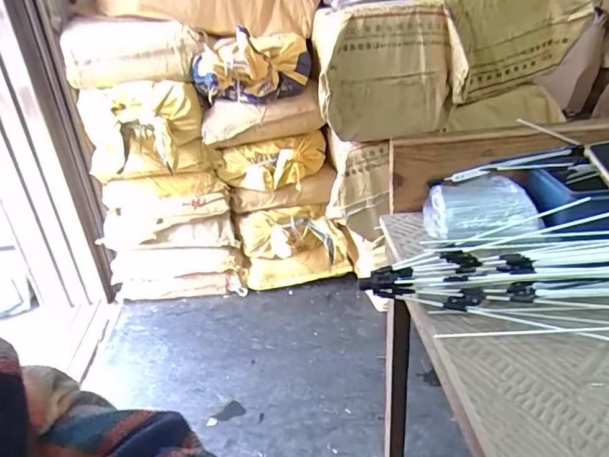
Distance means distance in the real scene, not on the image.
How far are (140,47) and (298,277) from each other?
101.3 centimetres

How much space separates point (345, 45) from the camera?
1.329 meters

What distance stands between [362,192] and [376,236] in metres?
0.178

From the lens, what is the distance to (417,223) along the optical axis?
586 millimetres

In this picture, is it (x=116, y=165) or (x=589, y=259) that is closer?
(x=589, y=259)

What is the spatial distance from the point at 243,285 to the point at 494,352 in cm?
158.5

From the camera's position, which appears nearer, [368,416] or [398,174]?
[398,174]

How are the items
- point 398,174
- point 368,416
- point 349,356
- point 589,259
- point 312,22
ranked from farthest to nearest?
1. point 312,22
2. point 349,356
3. point 368,416
4. point 398,174
5. point 589,259

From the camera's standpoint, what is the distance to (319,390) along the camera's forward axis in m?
1.445

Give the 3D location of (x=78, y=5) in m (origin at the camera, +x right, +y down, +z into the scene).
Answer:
(-0.832, -0.820, 1.742)

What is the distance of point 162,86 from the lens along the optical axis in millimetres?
1581

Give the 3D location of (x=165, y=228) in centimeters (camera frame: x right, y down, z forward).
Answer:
(-51.5, 0.1, 175.9)

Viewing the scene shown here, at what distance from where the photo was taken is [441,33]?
4.328ft

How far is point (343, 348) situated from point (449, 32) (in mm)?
1034

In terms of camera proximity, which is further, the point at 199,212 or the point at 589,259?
the point at 199,212

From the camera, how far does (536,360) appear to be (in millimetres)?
383

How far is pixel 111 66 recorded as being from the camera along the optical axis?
5.136 feet

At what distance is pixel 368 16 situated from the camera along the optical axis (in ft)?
4.235

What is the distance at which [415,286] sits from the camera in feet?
1.435

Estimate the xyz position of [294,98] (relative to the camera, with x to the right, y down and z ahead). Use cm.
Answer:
(-3.6, -45.4, 165.4)

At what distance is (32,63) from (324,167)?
1.062m

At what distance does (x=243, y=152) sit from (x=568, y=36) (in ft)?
3.567

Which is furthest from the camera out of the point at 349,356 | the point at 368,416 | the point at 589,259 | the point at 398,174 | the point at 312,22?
the point at 312,22
